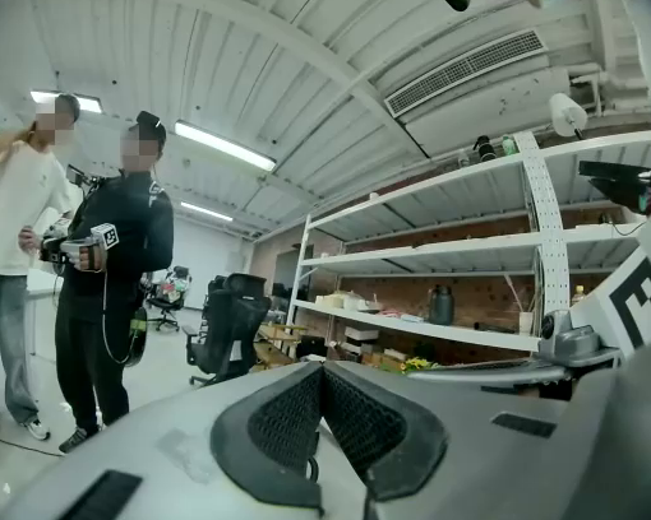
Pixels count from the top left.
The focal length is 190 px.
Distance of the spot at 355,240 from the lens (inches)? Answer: 92.7
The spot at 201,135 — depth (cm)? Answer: 162.9
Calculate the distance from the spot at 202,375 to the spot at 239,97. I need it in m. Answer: 2.973
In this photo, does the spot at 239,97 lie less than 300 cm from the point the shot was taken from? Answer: Yep
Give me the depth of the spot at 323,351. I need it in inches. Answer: 66.5
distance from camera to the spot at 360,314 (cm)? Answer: 122.5
